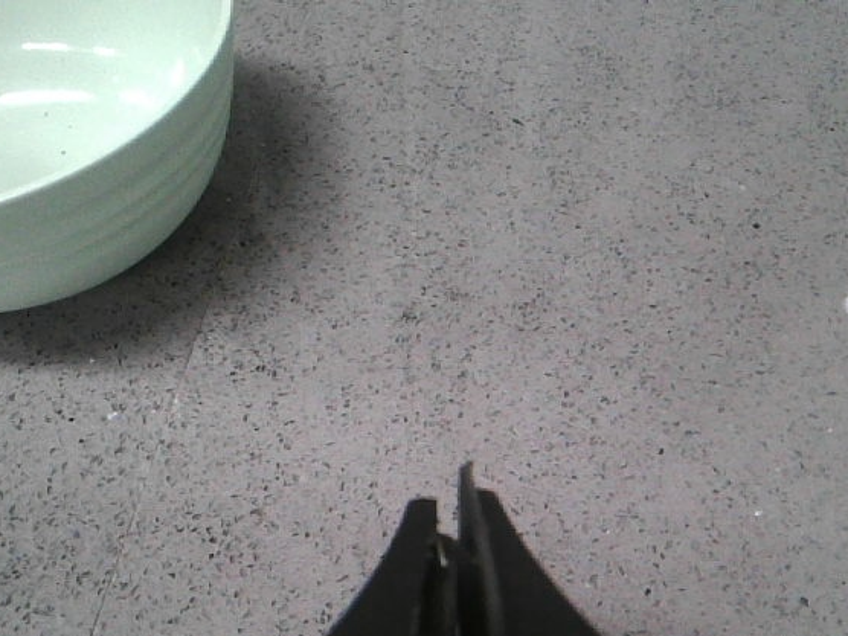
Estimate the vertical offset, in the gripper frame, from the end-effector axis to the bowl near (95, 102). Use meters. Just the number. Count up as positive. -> +0.054
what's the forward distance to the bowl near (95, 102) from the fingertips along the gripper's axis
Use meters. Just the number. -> 0.270
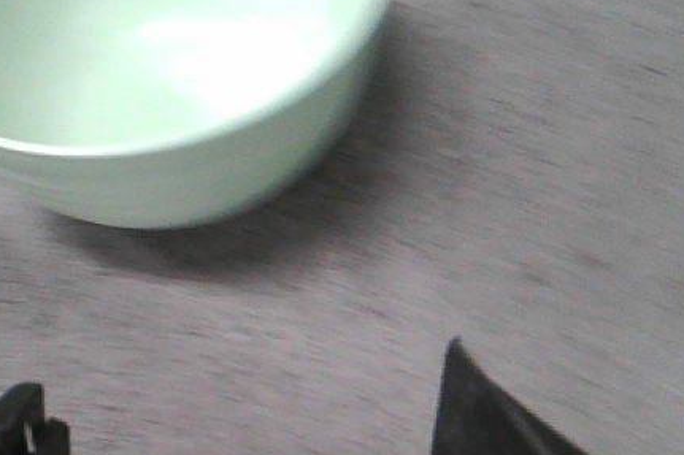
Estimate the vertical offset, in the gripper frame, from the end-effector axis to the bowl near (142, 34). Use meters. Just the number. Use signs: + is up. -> +0.021
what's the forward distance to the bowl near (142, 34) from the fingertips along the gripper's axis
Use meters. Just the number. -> 0.304
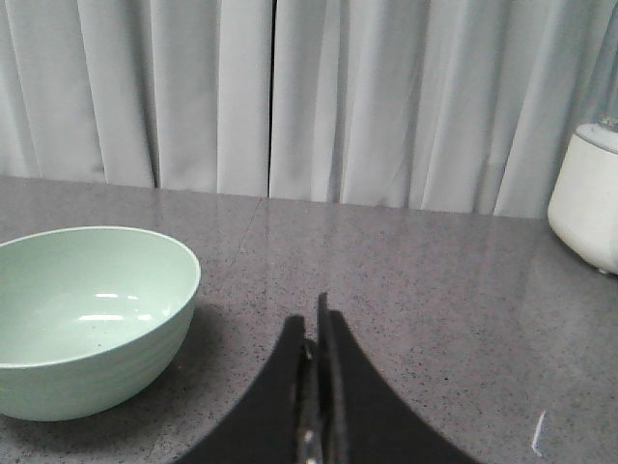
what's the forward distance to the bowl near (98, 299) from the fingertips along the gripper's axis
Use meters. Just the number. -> 0.313
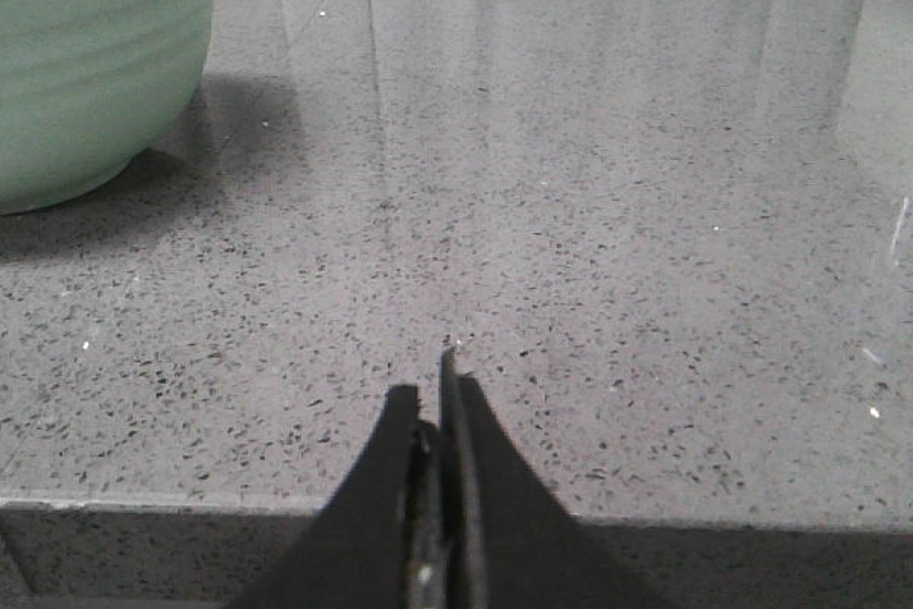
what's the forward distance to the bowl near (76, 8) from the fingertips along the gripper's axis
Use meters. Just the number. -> 0.148
